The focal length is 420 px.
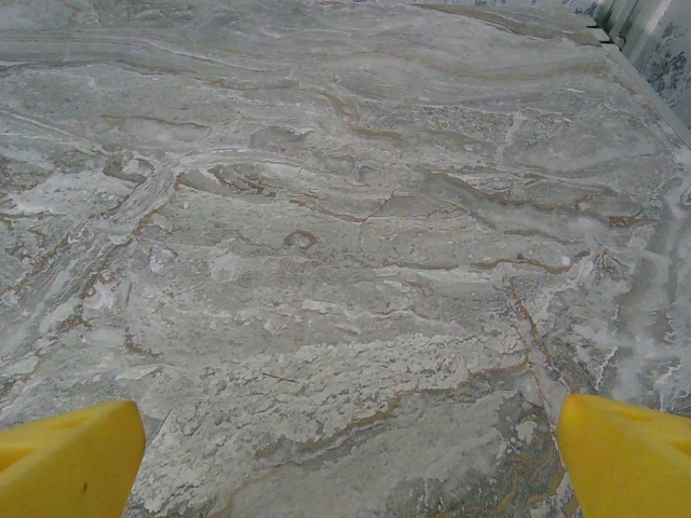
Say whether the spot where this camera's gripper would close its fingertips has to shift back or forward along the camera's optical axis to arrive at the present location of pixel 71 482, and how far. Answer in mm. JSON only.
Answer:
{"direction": "back", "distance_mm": 22}

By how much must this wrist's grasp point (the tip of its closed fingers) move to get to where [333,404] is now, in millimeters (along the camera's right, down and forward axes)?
(-6, 17, 59)

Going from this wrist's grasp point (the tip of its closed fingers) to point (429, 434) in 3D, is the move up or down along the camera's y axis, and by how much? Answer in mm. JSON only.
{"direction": "down", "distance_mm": 26}

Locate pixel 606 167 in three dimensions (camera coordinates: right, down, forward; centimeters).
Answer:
(15.0, -5.3, 24.1)

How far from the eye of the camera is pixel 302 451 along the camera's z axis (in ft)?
0.467

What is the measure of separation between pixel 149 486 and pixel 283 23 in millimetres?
325

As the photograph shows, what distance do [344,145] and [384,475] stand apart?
0.565ft

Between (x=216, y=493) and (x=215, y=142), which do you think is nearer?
(x=216, y=493)

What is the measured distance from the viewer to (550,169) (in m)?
0.238

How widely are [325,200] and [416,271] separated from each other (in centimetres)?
6.0

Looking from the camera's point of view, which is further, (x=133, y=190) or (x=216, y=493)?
(x=133, y=190)

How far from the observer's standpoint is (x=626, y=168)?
241mm

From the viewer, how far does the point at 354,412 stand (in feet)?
0.495

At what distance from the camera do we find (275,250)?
19.4 centimetres

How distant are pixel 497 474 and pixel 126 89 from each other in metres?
0.291

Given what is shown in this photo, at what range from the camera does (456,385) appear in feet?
0.520

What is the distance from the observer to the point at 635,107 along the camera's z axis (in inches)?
11.06

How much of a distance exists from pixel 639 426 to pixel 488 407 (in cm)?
8.4

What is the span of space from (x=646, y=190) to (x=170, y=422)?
0.853 feet

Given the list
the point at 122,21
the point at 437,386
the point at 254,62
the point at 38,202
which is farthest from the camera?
the point at 122,21

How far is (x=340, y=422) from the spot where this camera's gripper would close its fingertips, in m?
0.060

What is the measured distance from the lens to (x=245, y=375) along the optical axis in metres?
0.158

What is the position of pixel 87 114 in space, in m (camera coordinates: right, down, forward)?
(-0.154, -0.086, 0.248)

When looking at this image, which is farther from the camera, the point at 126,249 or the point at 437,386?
the point at 126,249

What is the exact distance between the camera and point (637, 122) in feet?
0.884

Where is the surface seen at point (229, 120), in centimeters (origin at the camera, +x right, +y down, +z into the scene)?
(-7.0, -8.3, 25.1)

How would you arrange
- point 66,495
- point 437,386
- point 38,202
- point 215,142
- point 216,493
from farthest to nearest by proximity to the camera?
point 215,142 > point 38,202 > point 437,386 > point 216,493 > point 66,495
